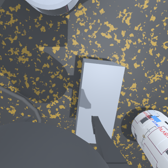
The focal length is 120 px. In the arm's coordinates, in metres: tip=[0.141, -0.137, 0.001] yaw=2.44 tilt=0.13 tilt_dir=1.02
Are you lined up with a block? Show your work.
Block: at (98, 96)
Where the gripper would land: (68, 91)
Offset right in the picture ~ 0.042 m
Offset up in the picture ~ 0.014 m (as if seen from straight overhead; perspective puts the point's pixel below the landing spot)
Picture right, in the arm's axes = (cos(yaw), sin(yaw)) = (cos(2.44), sin(2.44)) = (-0.764, 0.645)
Picture up, in the arm's axes = (-sin(yaw), cos(yaw)) = (-0.645, -0.764)
Move = offset right * picture right + offset up * picture up = 0.042 * (-0.764, 0.645) + 0.014 * (-0.645, -0.764) = (-0.041, 0.016) m
Goal = tip + move = (0.141, -0.137) + (-0.041, 0.016) = (0.100, -0.121) m
Length of the move = sqrt((-0.041)**2 + 0.016**2) = 0.044 m
Lined up (within 0.02 m)? 0.044 >= 0.02, so no
